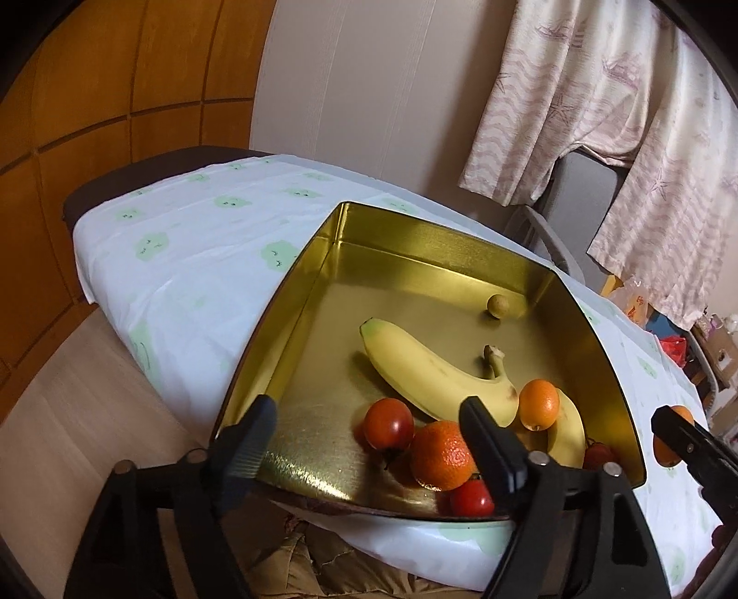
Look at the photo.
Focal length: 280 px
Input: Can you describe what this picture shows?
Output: A gripper reaches toward a shiny gold-coloured tray of fruit, including bananas and orange and red round fruits, on a table with a white and green patterned cloth, with a curtain and a grey chair behind.
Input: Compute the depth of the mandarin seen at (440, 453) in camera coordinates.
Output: 12.6 cm.
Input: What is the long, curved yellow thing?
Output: A banana.
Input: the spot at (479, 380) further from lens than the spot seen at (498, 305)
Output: No.
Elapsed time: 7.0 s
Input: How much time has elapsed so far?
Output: 7.0 seconds have elapsed.
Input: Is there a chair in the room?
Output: Yes, there is a grey chair near the curtain.
